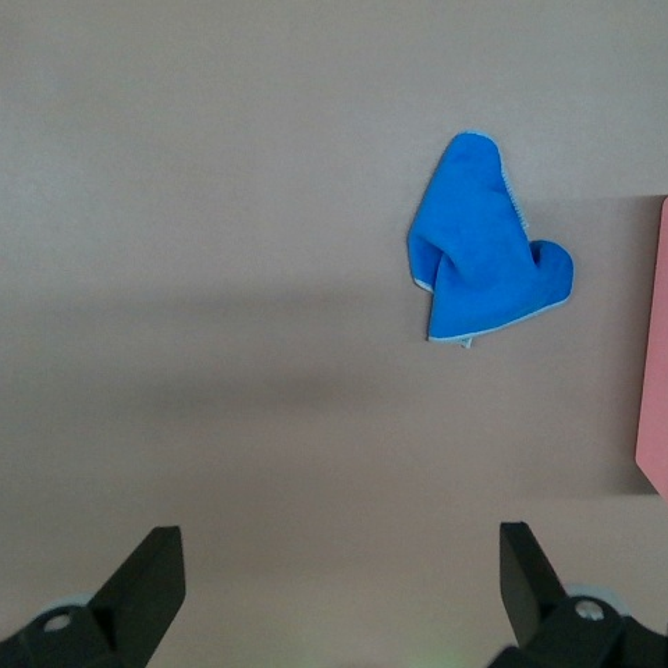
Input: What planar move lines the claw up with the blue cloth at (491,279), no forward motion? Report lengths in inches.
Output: right by 5.0, then up by 2.9
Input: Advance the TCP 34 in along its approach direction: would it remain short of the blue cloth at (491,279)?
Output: no
